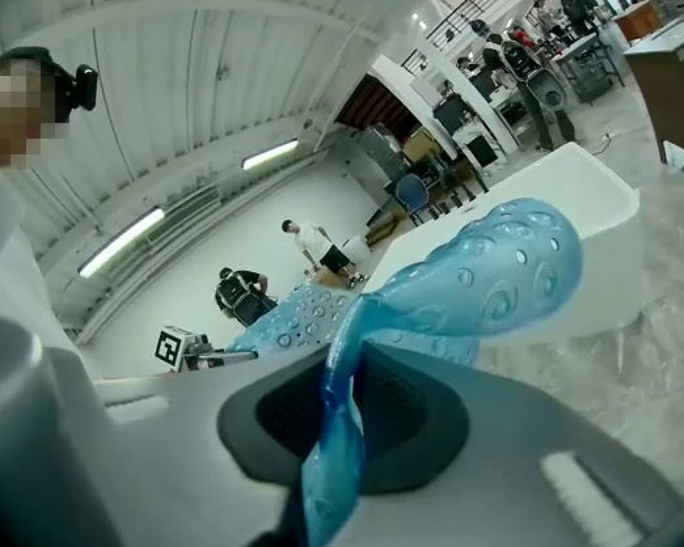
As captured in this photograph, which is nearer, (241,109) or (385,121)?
(241,109)

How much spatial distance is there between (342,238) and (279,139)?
2.65 m

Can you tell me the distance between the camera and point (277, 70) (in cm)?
161.8

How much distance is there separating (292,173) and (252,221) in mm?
1688

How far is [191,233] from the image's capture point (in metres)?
2.65

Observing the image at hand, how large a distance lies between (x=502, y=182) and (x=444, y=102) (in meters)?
2.93

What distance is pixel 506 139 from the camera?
2.09m

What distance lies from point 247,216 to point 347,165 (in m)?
3.53

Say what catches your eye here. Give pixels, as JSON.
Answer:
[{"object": "mat", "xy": [367, 338]}]

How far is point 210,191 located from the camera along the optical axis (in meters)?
2.66

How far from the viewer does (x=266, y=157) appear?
277.8cm

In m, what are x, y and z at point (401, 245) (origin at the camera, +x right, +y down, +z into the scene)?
(0.509, -0.235, 1.634)

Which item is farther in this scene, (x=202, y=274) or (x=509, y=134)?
(x=202, y=274)

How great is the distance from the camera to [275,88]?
1922 mm

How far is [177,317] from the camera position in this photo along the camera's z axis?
2727 millimetres

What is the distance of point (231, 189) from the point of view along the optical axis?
3366 millimetres

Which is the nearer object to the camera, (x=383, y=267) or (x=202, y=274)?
(x=383, y=267)

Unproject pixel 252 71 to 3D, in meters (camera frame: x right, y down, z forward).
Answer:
(-1.033, -2.172, 1.413)
